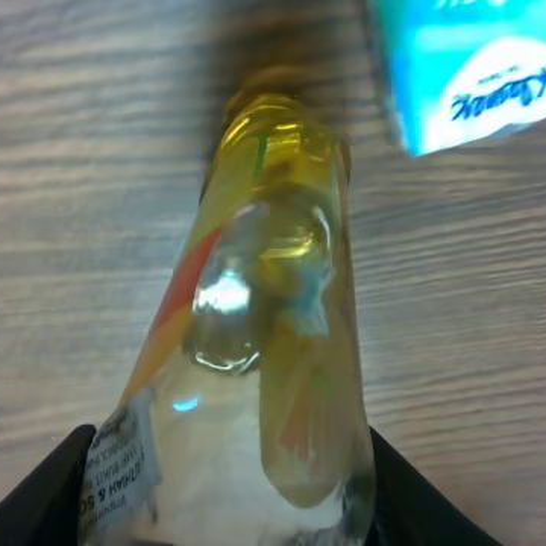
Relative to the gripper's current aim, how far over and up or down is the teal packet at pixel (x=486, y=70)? right 6.7 cm / up 6.5 cm
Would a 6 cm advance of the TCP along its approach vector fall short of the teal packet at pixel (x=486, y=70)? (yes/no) yes
